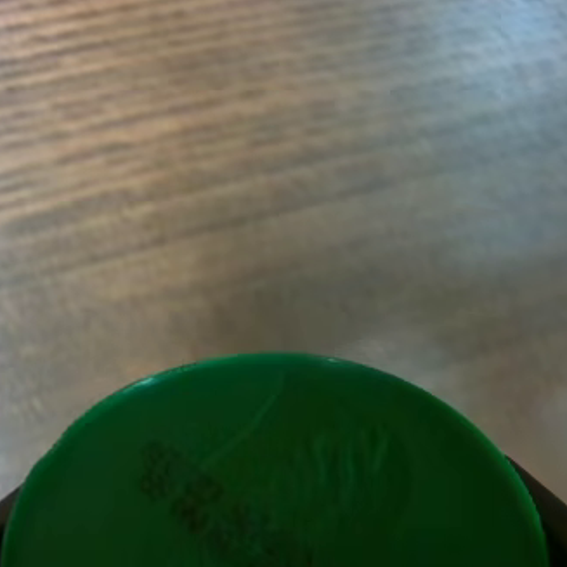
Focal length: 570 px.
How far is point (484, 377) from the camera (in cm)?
19.1
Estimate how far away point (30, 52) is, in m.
0.12
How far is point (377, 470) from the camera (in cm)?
7.7
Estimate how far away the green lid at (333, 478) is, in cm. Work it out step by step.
Physical size ≈ 6.7 cm
Endpoints: (26, 478), (521, 478)
Apparent size = 521 − 26 = 495 px
Depth = focal length × physical size ÷ apparent size = 570 × 6.7 ÷ 495 = 7.7 cm
